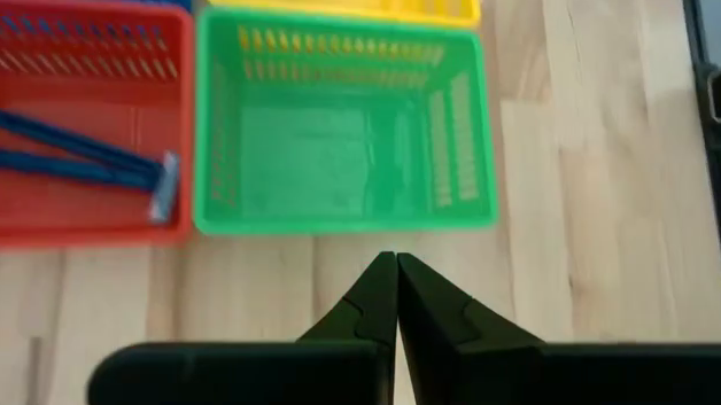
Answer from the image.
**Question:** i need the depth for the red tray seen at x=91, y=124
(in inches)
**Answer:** 8.3 in

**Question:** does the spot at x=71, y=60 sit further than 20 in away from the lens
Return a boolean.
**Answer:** false

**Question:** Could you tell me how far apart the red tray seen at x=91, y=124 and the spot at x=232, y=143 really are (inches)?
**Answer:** 3.1 in

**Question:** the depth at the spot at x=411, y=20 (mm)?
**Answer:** 202 mm

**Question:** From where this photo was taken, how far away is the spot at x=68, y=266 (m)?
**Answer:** 0.198 m

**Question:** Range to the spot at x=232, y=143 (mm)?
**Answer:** 215 mm

